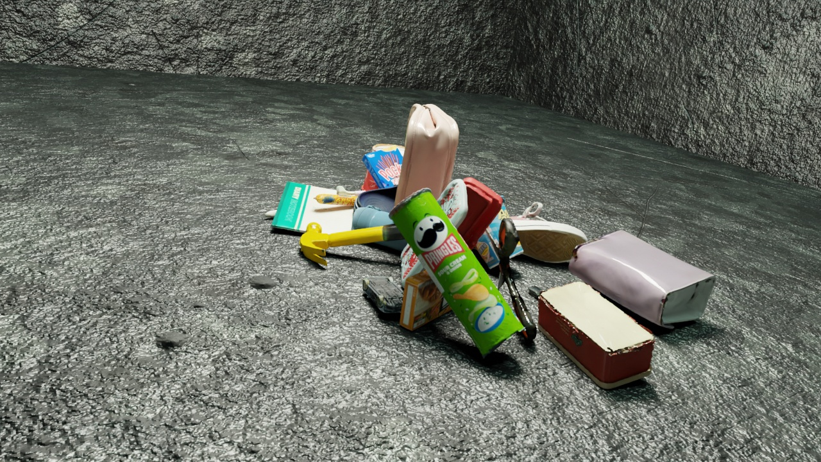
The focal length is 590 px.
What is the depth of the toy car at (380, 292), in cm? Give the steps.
Opposite edges: (363, 292), (403, 292)
Actual size across the view ~ 6.0 cm
Size in the image = 403 - 363 = 40 px
Depth = focal length * actual size / size in the image = 590 * 6.0 / 40 = 88.5 cm
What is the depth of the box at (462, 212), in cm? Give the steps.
Opposite edges: (476, 179), (402, 286)
Actual size across the view ~ 20.3 cm
Size in the image = sqrt((476 - 402)**2 + (286 - 179)**2) = 130 px
Depth = focal length * actual size / size in the image = 590 * 20.3 / 130 = 92.1 cm
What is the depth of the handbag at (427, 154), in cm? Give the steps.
Opposite edges: (416, 103), (399, 202)
Actual size across the view ~ 18.9 cm
Size in the image = sqrt((416 - 399)**2 + (202 - 103)**2) = 100 px
Depth = focal length * actual size / size in the image = 590 * 18.9 / 100 = 111.5 cm
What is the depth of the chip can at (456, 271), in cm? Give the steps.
Opposite edges: (406, 197), (503, 341)
Actual size across the view ~ 23.9 cm
Size in the image = sqrt((503 - 406)**2 + (341 - 197)**2) = 174 px
Depth = focal length * actual size / size in the image = 590 * 23.9 / 174 = 81.0 cm
